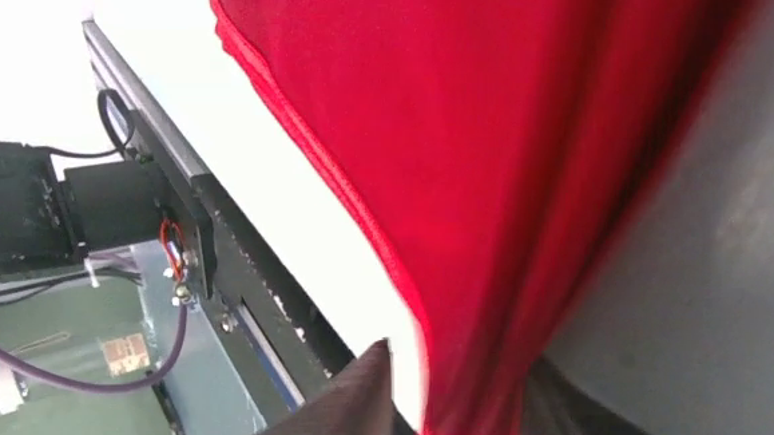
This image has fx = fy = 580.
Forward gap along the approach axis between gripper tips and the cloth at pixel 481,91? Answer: 1.5 in forward.
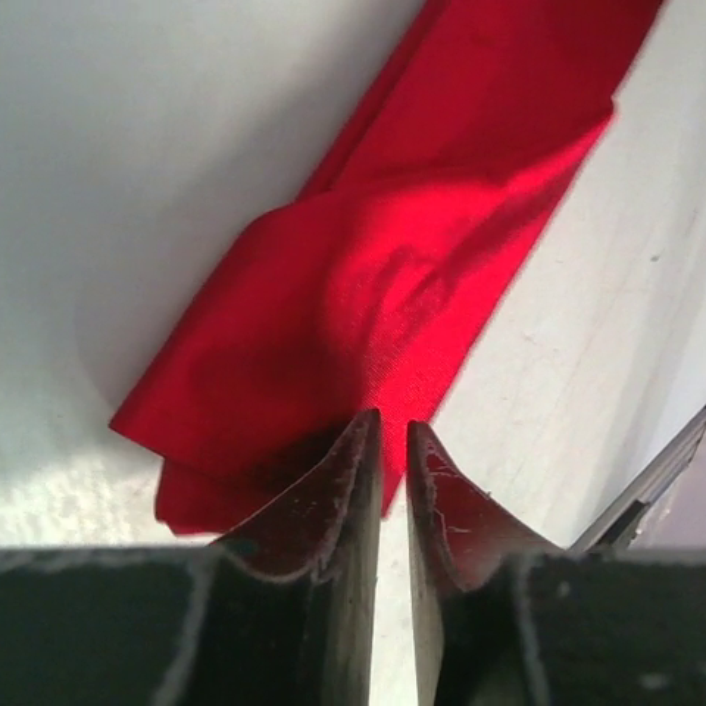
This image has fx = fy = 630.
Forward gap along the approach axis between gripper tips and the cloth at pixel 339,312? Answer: 0.7 in forward.
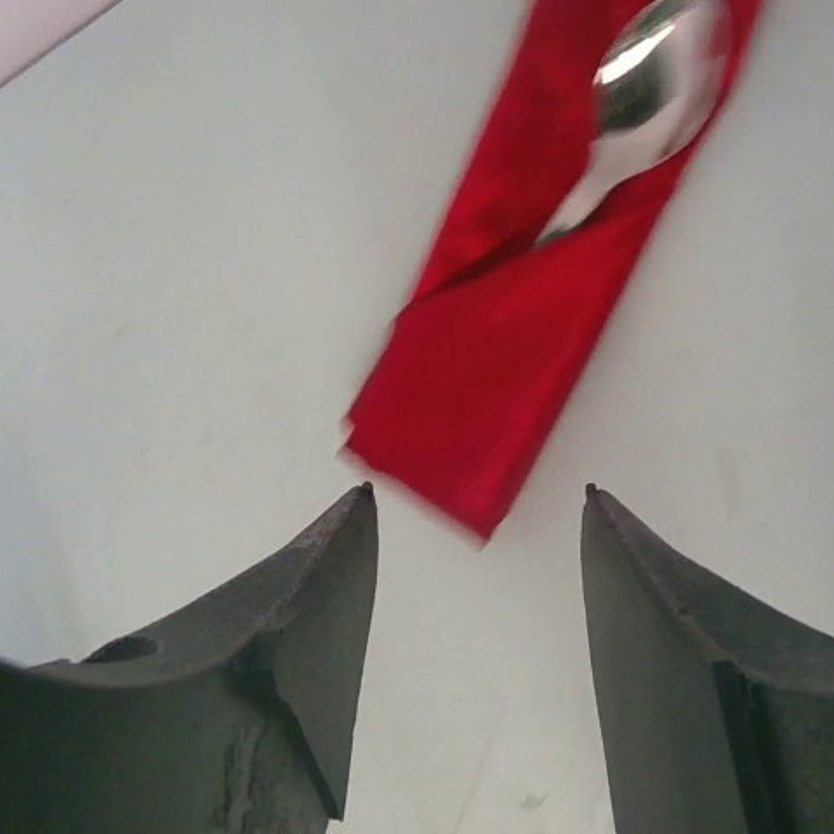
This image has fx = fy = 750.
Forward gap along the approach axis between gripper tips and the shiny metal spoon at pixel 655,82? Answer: 7.1 in forward.
